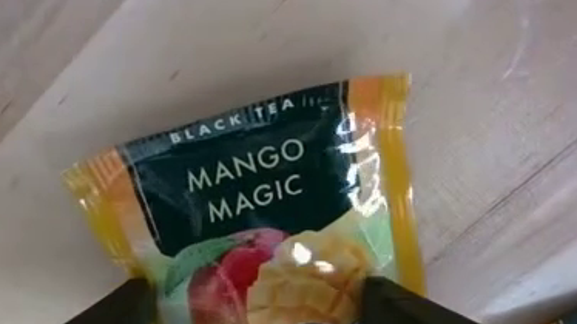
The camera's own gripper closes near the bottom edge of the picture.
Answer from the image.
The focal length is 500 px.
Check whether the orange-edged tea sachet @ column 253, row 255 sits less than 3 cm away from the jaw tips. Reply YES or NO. YES
